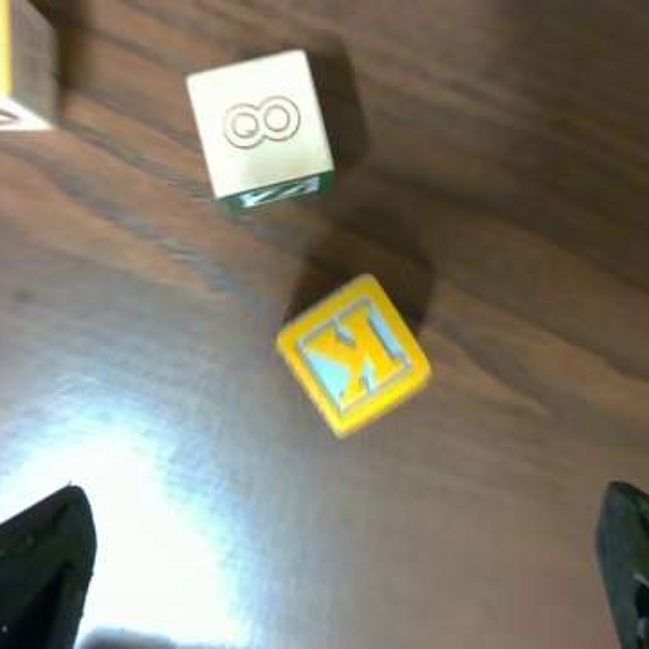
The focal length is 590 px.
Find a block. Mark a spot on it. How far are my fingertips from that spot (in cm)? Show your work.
Where the fingertips would meet: pixel (334, 537), depth ≈ 9.5 cm
Block: pixel (347, 345), depth ≈ 14.8 cm
Forward = object depth - fingertip depth = 14.8 - 9.5 = 5.3 cm
Right of the fingertips ≈ 0.3 cm
Down from the fingertips ≈ -2.9 cm
Total distance = sqrt(forward^2 + right^2 + down^2) = sqrt(5.3^2 + 0.3^2 + (-2.9)^2) = 6.0 cm
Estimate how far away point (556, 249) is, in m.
0.180
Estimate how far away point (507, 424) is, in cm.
18.3
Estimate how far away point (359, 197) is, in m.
0.175
